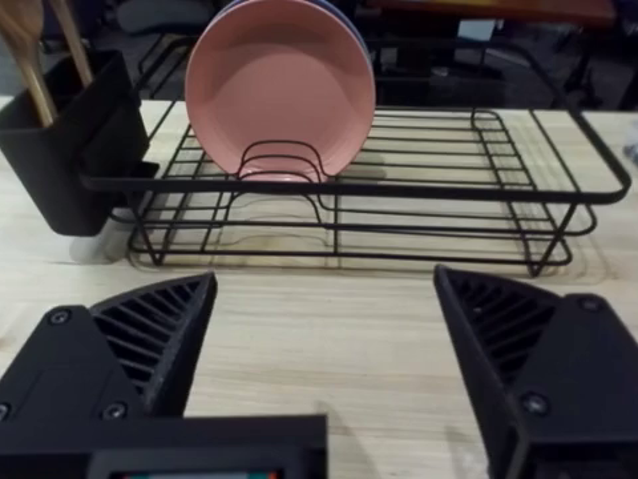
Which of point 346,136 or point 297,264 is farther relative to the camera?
point 346,136

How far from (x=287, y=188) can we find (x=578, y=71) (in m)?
2.30

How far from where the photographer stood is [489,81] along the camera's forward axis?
282.2 cm

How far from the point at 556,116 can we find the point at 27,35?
582 millimetres

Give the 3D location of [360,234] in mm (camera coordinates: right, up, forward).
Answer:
(38, 4, 444)

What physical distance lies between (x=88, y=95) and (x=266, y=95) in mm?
156

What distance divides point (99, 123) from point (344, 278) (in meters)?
0.24

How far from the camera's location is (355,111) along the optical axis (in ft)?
1.51

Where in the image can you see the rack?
[420, 186]

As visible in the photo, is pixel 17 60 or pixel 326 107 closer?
pixel 17 60

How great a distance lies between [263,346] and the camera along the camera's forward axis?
0.35m

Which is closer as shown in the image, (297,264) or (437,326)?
(437,326)

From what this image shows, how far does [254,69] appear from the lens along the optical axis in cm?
45.1

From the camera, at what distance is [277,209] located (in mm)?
471

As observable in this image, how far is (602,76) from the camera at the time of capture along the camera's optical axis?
8.238 ft

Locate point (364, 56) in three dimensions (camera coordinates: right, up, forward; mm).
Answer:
(41, 162, 428)

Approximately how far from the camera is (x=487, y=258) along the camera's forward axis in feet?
1.36

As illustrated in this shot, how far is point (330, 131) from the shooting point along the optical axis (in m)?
0.47
